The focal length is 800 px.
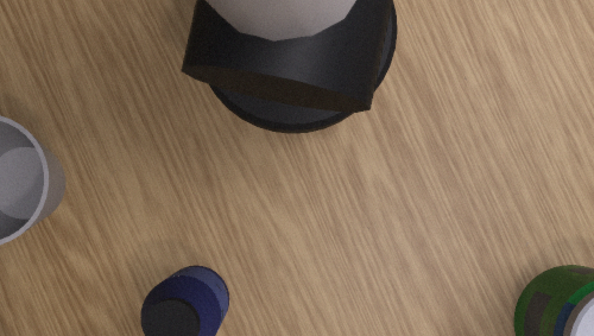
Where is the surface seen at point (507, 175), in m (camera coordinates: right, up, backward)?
(0.147, -0.005, -0.573)

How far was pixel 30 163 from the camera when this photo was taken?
1.848 ft

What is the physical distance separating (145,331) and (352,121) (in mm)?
219

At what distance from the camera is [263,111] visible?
1.761ft

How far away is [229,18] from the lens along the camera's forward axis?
1.198 ft

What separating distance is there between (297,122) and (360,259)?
10.9cm

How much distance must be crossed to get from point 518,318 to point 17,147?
0.37 metres

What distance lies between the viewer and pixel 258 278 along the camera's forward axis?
56.7 centimetres

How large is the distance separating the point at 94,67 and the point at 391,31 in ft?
0.69

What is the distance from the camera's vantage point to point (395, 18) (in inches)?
21.39

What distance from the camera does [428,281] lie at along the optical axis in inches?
22.40

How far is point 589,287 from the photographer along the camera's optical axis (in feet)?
1.58

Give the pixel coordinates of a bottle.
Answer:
(184,311)

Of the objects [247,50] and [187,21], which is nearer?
[247,50]

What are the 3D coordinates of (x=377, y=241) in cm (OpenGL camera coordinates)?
(5.6, -5.2, -56.9)

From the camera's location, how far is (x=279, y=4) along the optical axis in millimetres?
332
